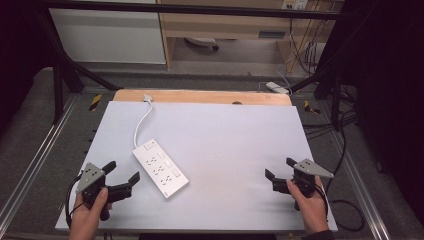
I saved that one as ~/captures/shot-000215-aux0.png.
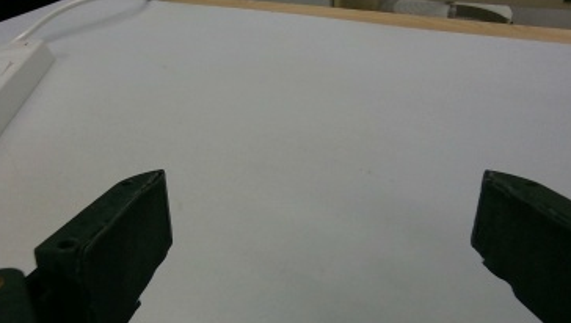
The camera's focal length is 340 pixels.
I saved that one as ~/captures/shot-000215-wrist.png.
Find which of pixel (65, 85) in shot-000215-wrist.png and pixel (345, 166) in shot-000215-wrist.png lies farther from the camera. Pixel (65, 85) in shot-000215-wrist.png.
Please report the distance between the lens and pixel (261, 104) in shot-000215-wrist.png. 28.4 cm.
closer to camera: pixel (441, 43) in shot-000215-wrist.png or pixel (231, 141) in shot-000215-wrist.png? Pixel (231, 141) in shot-000215-wrist.png.
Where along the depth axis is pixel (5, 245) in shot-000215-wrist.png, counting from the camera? 19.7 cm.
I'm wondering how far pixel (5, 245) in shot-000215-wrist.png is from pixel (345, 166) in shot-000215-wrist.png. 20.6 cm.
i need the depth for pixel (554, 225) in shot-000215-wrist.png 6.8 cm.
